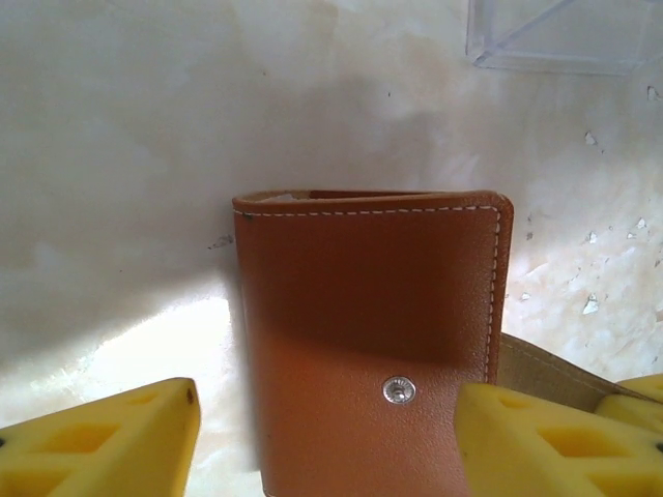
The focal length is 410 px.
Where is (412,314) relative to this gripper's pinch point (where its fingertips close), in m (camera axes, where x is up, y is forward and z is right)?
(0.019, 0.009, 0.021)

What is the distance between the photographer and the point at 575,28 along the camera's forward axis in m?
0.168

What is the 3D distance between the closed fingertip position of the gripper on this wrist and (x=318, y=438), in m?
0.037

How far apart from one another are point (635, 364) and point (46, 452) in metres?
0.347

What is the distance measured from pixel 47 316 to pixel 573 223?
0.223m

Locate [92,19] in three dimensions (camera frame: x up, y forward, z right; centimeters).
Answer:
(5.4, 9.3, -5.4)

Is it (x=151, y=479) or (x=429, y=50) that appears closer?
(x=151, y=479)

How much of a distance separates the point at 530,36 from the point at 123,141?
153mm

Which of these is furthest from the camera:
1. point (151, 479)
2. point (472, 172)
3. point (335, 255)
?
point (472, 172)

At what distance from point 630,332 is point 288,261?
0.274 metres

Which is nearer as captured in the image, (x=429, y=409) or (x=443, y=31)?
(x=429, y=409)

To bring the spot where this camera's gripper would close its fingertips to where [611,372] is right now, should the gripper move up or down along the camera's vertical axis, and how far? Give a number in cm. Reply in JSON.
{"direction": "down", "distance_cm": 4.6}

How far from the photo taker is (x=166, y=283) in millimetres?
116

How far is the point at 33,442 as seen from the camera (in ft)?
0.207

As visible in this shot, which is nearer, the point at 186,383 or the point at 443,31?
the point at 186,383

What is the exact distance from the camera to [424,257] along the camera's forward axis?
0.319 ft

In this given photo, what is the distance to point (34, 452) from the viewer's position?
61 millimetres

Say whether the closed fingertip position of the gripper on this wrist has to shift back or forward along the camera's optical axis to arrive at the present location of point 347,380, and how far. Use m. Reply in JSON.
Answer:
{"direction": "forward", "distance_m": 0.019}

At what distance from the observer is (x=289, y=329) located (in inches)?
4.32

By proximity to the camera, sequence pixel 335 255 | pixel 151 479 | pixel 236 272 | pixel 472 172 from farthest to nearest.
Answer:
pixel 472 172, pixel 236 272, pixel 335 255, pixel 151 479

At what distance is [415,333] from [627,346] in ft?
0.813

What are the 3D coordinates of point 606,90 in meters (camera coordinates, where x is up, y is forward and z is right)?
(0.076, 0.189, 0.132)

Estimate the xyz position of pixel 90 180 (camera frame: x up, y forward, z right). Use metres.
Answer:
(0.018, 0.101, -0.059)

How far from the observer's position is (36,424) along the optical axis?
0.068 meters

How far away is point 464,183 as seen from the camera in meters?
0.161

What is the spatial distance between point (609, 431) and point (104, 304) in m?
0.117

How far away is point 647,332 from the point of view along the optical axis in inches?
11.02
